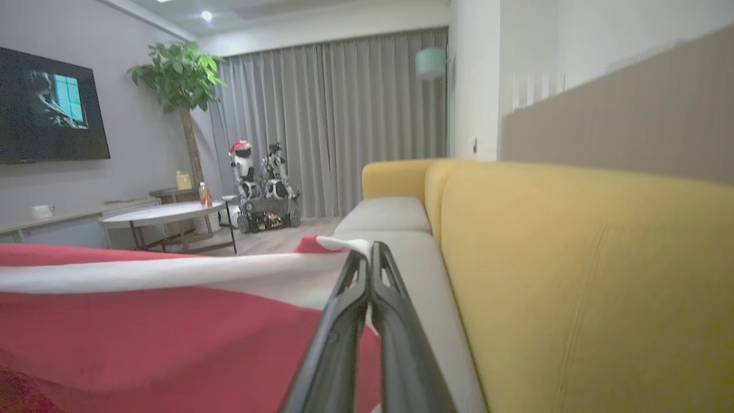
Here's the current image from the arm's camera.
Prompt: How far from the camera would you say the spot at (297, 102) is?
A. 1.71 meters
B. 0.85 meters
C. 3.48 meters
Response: C.

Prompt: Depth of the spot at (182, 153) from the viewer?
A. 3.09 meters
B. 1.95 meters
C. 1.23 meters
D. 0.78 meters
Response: A.

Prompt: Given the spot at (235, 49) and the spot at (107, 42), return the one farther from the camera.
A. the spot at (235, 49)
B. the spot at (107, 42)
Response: A.

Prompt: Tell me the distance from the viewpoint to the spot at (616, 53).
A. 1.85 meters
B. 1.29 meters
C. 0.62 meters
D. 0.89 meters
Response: D.

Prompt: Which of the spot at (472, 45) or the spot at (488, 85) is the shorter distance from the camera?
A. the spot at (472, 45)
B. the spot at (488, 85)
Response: B.

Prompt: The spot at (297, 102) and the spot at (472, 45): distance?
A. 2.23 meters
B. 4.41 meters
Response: A.

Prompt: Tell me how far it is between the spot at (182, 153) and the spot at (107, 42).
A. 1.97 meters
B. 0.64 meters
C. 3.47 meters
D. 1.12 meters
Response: D.

